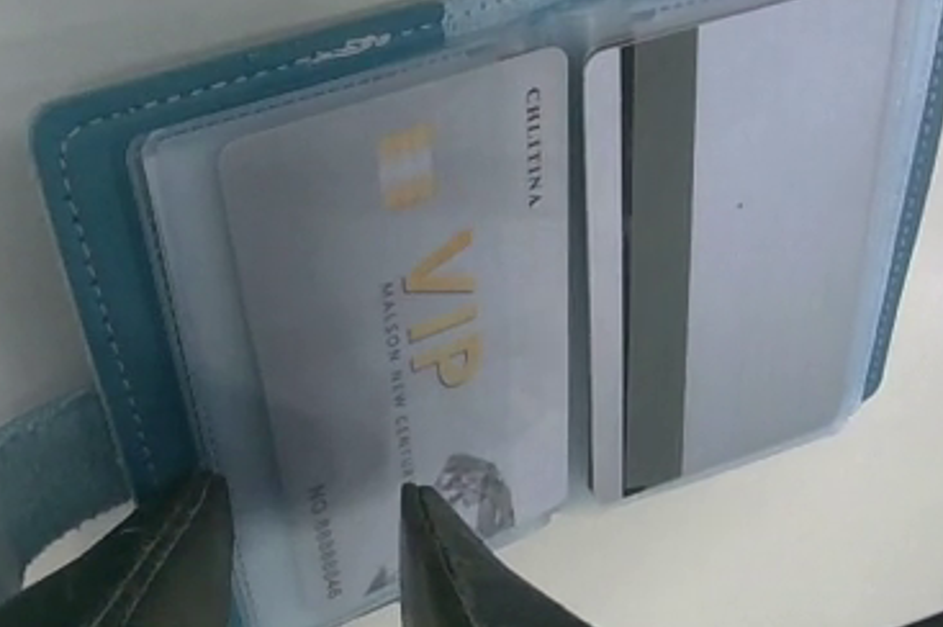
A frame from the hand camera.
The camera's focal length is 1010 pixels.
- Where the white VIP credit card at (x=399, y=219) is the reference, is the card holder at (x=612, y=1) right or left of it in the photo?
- Right
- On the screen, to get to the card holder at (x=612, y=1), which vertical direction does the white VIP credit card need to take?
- Up
